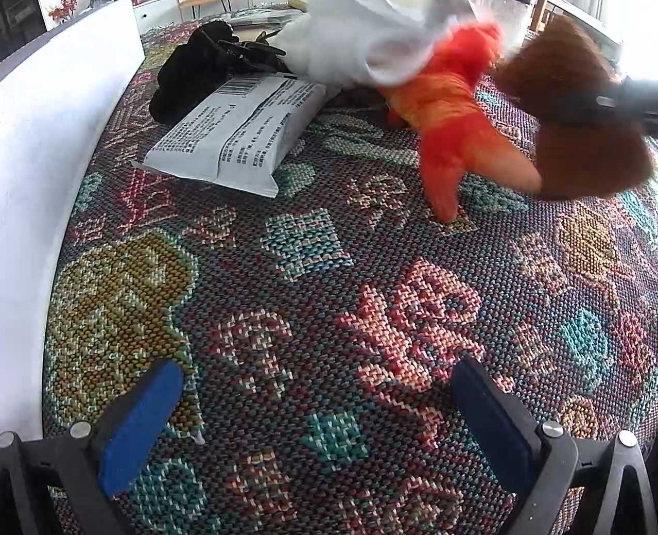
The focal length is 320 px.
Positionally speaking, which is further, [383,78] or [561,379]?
[383,78]

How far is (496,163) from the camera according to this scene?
0.115 metres

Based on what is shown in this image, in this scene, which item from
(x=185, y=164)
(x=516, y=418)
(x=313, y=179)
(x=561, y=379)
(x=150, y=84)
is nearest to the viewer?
(x=516, y=418)

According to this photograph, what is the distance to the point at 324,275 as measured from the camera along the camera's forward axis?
0.131 meters

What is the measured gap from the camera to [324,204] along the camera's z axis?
152 millimetres

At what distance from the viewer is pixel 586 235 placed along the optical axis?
0.154 m

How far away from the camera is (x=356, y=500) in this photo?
0.280 feet

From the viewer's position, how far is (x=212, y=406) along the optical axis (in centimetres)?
10.1

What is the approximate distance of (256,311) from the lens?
121mm

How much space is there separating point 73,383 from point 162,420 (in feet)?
0.188

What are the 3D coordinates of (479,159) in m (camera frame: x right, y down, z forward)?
(0.064, -0.046, 0.119)

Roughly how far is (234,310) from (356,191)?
0.085 metres

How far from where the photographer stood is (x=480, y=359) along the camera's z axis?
114 millimetres

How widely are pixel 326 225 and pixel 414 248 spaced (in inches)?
1.64

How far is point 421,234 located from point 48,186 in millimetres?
205

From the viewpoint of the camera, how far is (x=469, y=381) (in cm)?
9.3

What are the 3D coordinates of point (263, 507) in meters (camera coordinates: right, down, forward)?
(-0.021, 0.080, 0.082)

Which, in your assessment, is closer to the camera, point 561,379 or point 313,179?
point 561,379

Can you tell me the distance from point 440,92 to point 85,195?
217 mm

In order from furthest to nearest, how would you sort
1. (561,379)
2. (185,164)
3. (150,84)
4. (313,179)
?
(150,84) > (313,179) > (185,164) > (561,379)

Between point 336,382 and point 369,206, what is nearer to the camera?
point 336,382

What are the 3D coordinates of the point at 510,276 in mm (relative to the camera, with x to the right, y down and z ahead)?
(87, 4, 135)

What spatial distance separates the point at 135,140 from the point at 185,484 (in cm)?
21.6
